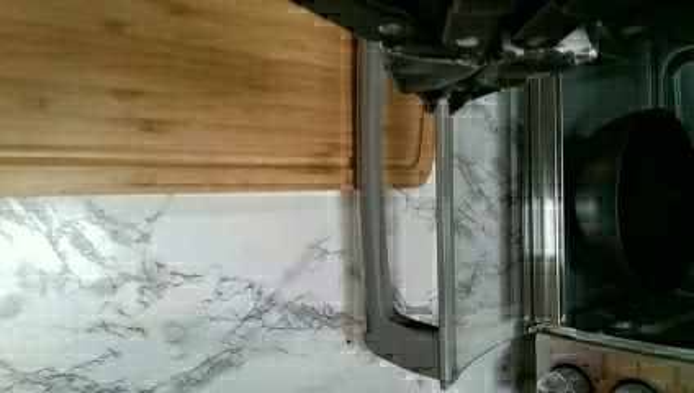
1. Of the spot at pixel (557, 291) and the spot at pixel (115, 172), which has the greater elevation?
The spot at pixel (557, 291).
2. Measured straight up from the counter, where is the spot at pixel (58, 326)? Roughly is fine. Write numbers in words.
Zero centimetres.
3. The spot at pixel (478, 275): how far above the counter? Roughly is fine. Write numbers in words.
Zero centimetres.
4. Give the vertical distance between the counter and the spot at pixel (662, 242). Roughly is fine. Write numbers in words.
Eight centimetres.
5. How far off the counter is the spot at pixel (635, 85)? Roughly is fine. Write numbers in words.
Four centimetres.
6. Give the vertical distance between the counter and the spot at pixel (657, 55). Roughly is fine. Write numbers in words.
Five centimetres.
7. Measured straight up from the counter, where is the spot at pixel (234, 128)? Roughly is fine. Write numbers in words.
Two centimetres.
